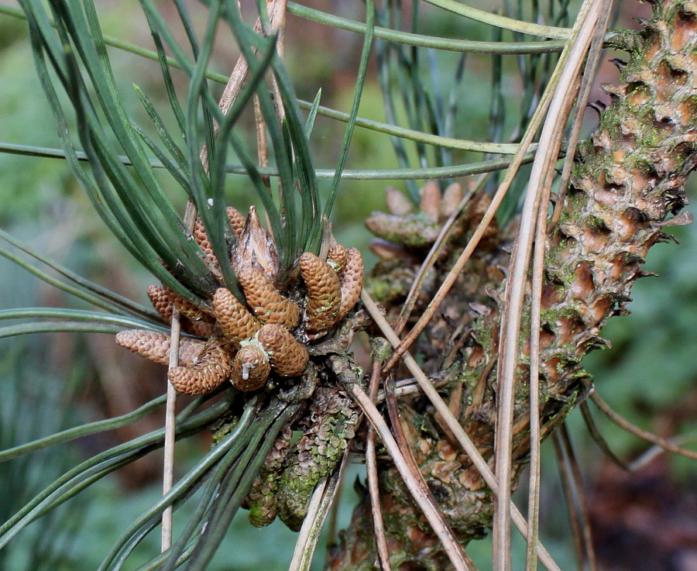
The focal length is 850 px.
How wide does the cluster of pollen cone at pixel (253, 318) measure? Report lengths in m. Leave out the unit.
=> 0.04
